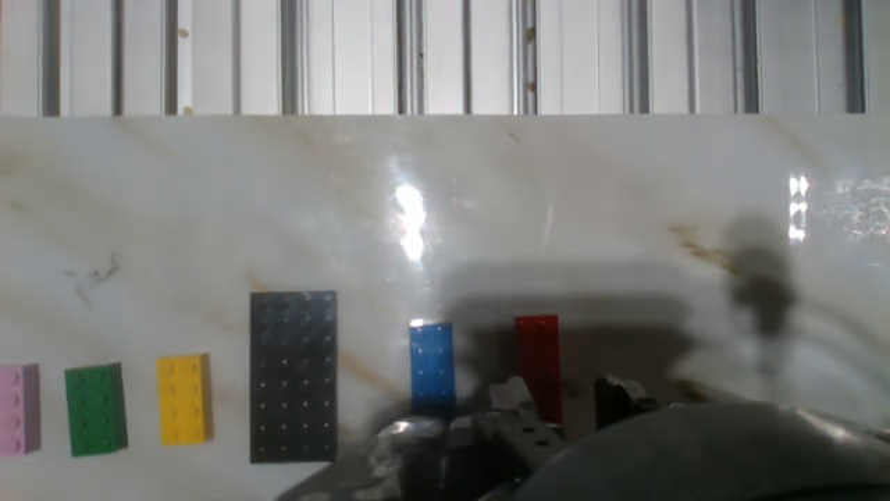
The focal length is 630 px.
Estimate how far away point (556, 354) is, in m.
0.241
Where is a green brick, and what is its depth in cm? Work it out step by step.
Location: (93, 383)
Edges: (92, 367), (100, 453)
Size in the image = √((100 − 92)² + (453 − 367)²) = 86 px
Actual size ≈ 3.1 cm
Distance from the camera = focal length × actual size ÷ size in the image = 630 × 3.1 ÷ 86 = 22.7 cm
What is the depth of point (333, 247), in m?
0.244
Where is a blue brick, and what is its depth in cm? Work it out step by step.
Location: (434, 397)
Edges: (412, 372), (454, 370)
Size in the image = √((454 − 412)² + (372 − 370)²) = 42 px
Actual size ≈ 1.6 cm
Distance from the camera = focal length × actual size ÷ size in the image = 630 × 1.6 ÷ 42 = 24.0 cm
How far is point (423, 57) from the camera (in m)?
0.249
